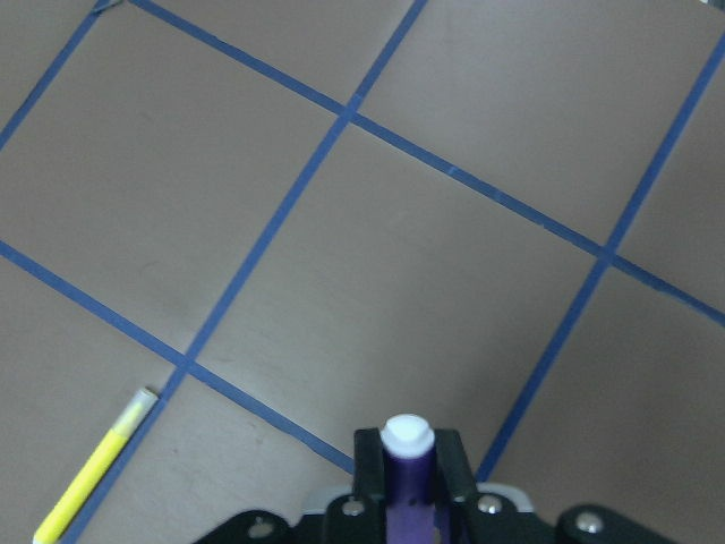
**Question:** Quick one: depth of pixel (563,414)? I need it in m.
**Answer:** 0.398

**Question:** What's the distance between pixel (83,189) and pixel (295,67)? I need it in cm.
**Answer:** 20.4

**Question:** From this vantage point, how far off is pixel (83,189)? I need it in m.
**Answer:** 0.435

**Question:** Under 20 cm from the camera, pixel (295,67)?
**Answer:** no

